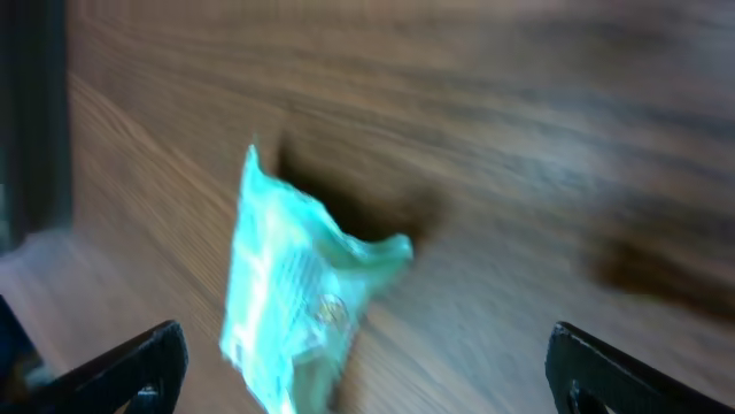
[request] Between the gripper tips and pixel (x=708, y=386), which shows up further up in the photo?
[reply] The gripper tips are further up in the photo.
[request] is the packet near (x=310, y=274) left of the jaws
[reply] yes
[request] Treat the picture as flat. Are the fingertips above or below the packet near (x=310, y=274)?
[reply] The fingertips appear below the packet near (x=310, y=274) in the picture.
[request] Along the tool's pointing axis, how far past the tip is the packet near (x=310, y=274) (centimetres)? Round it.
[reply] Roughly 4 centimetres ahead of the tips.
